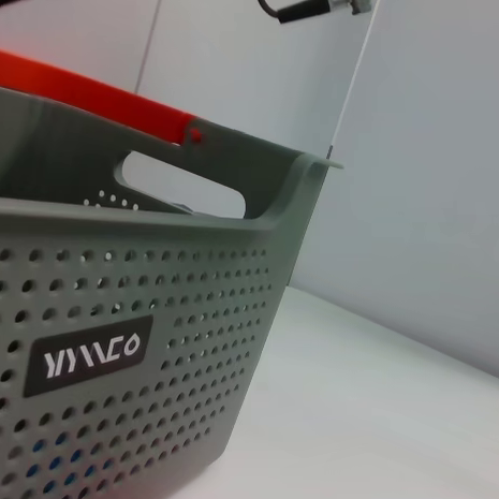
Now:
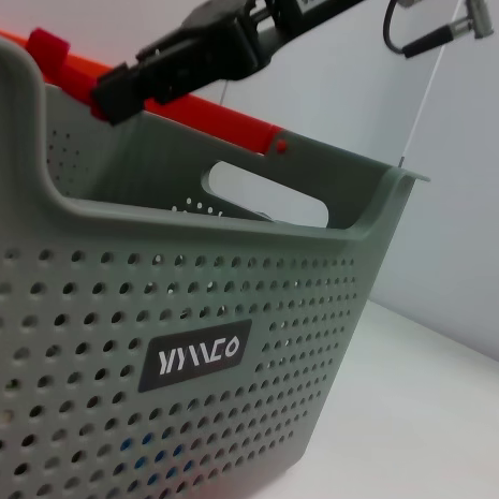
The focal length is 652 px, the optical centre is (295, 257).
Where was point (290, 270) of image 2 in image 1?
[194, 263]
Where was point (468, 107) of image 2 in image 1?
[392, 96]
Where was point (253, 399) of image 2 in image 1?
[161, 398]
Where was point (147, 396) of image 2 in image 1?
[34, 401]
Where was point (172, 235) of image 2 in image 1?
[50, 229]
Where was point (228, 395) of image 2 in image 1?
[130, 395]
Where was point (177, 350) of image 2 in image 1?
[66, 351]
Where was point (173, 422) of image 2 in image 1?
[67, 426]
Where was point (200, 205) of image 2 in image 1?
[113, 198]
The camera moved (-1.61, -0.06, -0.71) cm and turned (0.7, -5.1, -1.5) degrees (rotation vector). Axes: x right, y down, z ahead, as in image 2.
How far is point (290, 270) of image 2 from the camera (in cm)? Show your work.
Same point in image 1: (194, 263)
Lens distortion: small
With the camera's turn undone = (194, 263) rotated by (-0.7, 5.1, 1.5) degrees = (253, 269)
Shift in x = 253 - 290 = -37 px
Pixels from centre = 253 - 295 = -42 px
Depth = (focal length × move right - pixels from centre × move ahead) / shift = (652 × (-1.61) - (-42) × (-0.71)) / (-37) = (-1049.72 - 29.82) / (-37) = -1079.54 / (-37) = 29.2 cm
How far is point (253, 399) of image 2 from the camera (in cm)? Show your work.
Same point in image 1: (161, 398)
Lens distortion: small
With the camera's turn undone = (161, 398) rotated by (-0.7, 5.1, 1.5) degrees = (217, 402)
Shift in x = 217 - 253 = -36 px
Pixels from centre = 217 - 295 = -78 px
Depth = (focal length × move right - pixels from centre × move ahead) / shift = (652 × (-1.61) - (-78) × (-0.71)) / (-36) = (-1049.72 - 55.38) / (-36) = -1105.1 / (-36) = 30.7 cm
